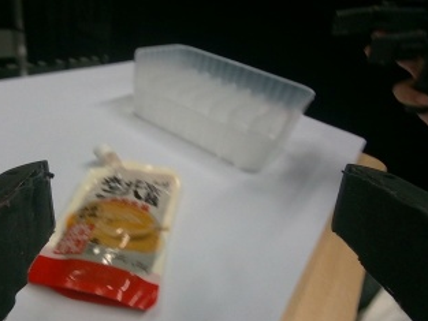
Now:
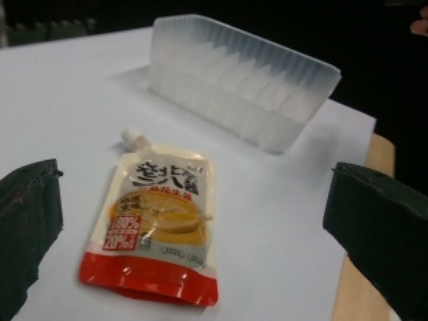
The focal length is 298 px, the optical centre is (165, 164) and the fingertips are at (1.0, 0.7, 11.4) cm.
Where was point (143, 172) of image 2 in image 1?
[108, 185]
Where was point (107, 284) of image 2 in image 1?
[51, 285]
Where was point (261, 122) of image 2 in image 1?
[236, 141]
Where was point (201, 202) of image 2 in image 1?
[159, 214]
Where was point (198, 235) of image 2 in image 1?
[149, 243]
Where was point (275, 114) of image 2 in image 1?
[250, 133]
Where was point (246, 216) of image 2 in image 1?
[207, 228]
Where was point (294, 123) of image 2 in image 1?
[269, 142]
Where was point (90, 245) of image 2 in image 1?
[43, 249]
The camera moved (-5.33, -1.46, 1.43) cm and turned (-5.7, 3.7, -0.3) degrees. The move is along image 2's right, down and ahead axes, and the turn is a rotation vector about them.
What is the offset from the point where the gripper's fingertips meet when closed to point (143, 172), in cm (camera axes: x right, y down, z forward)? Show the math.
In image 1: (108, 185)
Lens distortion: small
Corrected for the turn = (108, 185) rotated by (5.7, -3.7, 0.3) degrees = (88, 155)
Parallax in x = 88 - 143 = -55 px
Pixels from centre = 88 - 165 = -77 px
Depth = (focal length * move right - pixels from centre * move ahead) / parallax = (298 * (-5.33) - (-77) * 1.43) / (-55) = (-1588.34 - (-110.11)) / (-55) = -1478.23 / (-55) = 26.9 cm
Right of the camera = (x - centre x) * depth / focal length = (143 - 165) * 26.9 / 298 = -2.0 cm
Down from the camera = (y - centre y) * depth / focal length = (172 - 164) * 26.9 / 298 = 0.7 cm
Offset = (right, down, depth) - fingertips = (-2.0, 0.7, 26.9) - (1.0, 0.7, 11.4) = (-3.0, 0.0, 15.5) cm
Would closing now pinch that exact spot? no
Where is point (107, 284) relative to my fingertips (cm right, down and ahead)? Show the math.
In image 1: (51, 285)
Lens distortion: small
Corrected for the turn = (51, 285) rotated by (5.7, -3.7, 0.3) degrees = (32, 254)
Parallax in x = 32 - 107 = -75 px
Pixels from centre = 32 - 165 = -133 px
Depth = (focal length * move right - pixels from centre * move ahead) / parallax = (298 * (-5.33) - (-133) * 1.43) / (-75) = (-1588.34 - (-190.19)) / (-75) = -1398.15 / (-75) = 18.6 cm
Right of the camera = (x - centre x) * depth / focal length = (107 - 165) * 18.6 / 298 = -3.6 cm
Down from the camera = (y - centre y) * depth / focal length = (284 - 164) * 18.6 / 298 = 7.5 cm
Offset = (right, down, depth) - fingertips = (-3.6, 7.5, 18.6) - (1.0, 0.7, 11.4) = (-4.6, 6.8, 7.2) cm
Would closing now pinch that exact spot? no
